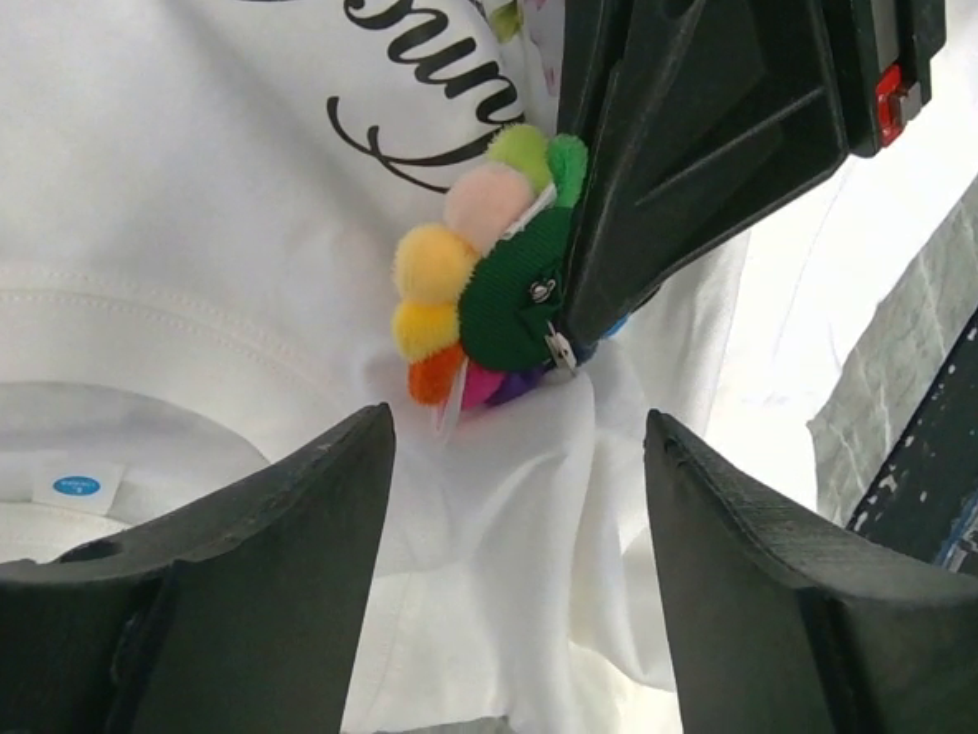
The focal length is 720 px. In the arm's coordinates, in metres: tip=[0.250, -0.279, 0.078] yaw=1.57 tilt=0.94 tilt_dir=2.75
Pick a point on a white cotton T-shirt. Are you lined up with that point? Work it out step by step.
White cotton T-shirt: pixel (166, 129)
Going straight down, the gripper lands at: (474, 410)
Error right in the image ≈ -0.065 m
Error up in the image ≈ 0.066 m
Image right, in the arm's axes = (cos(yaw), sin(yaw)) = (cos(1.57), sin(1.57)) = (0.001, 1.000)
Image up, in the arm's axes = (-sin(yaw), cos(yaw)) = (-1.000, 0.001)
Move = error right · image right + error up · image up = -0.065 · (0.001, 1.000) + 0.066 · (-1.000, 0.001) = (-0.066, -0.065) m
Goal = tip + move = (0.250, -0.279) + (-0.066, -0.065) = (0.184, -0.344) m
Distance to move = √((-0.066)² + (-0.065)²) = 0.093 m
Lined up (within 0.02 m)? 0.093 ≥ 0.02, so no
